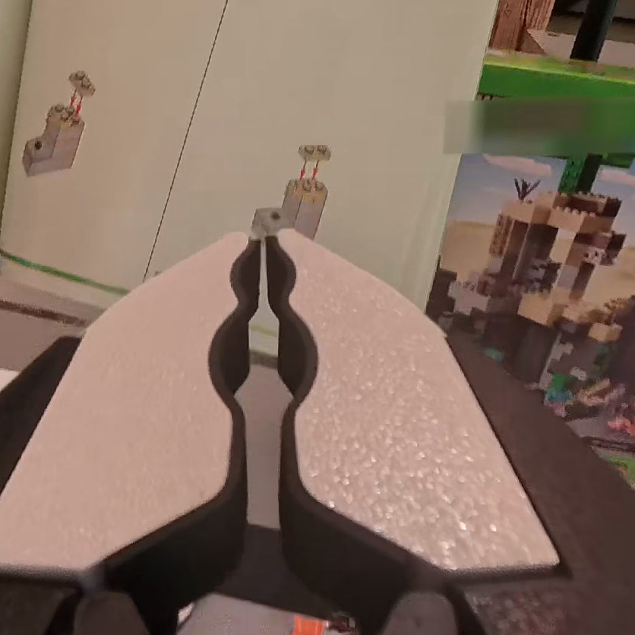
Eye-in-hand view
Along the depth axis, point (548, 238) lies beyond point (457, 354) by 9 inches.
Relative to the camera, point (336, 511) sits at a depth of 3 inches.
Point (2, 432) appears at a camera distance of 3 inches.
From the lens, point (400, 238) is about 10 inches away.
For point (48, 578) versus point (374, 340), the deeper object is point (374, 340).
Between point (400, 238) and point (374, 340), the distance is 6 inches.
